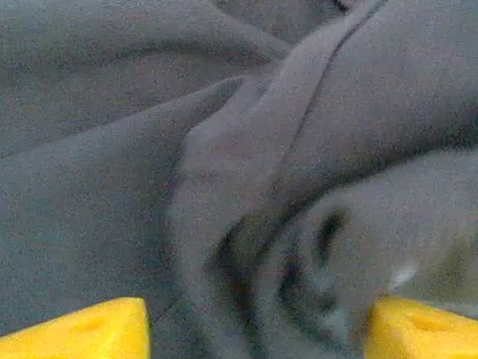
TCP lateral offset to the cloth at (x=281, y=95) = Right 0.5 centimeters
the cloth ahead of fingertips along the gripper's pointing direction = 2.7 centimeters
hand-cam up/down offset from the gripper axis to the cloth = Up 3.3 centimeters
